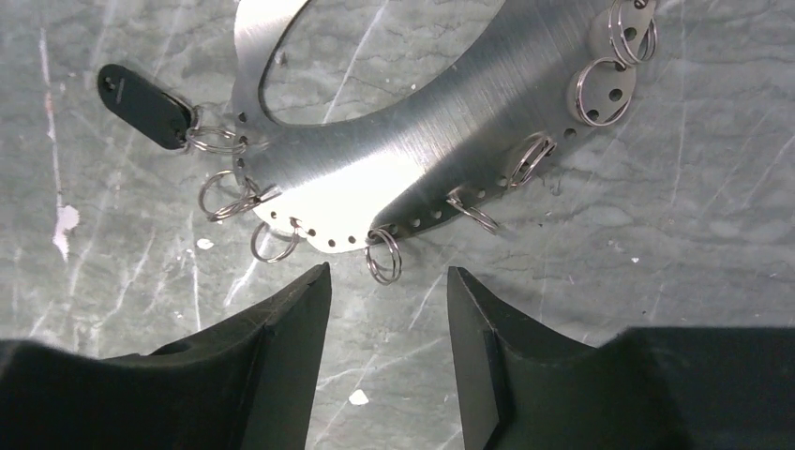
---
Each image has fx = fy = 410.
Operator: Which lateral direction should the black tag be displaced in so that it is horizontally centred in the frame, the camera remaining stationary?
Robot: right
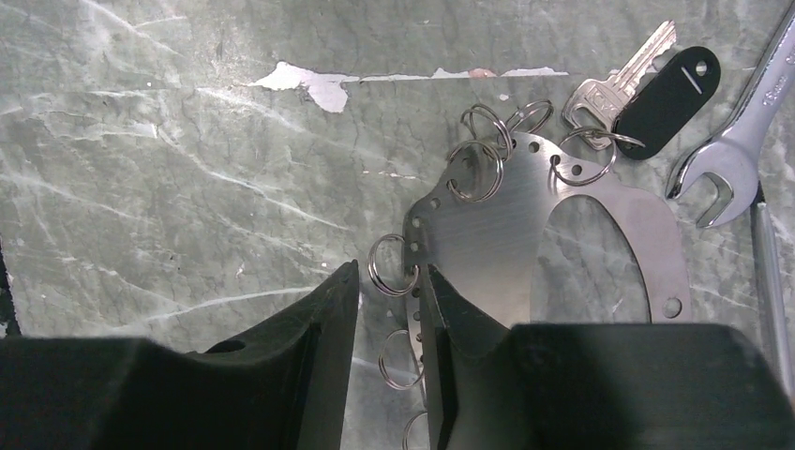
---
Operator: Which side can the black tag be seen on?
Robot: right
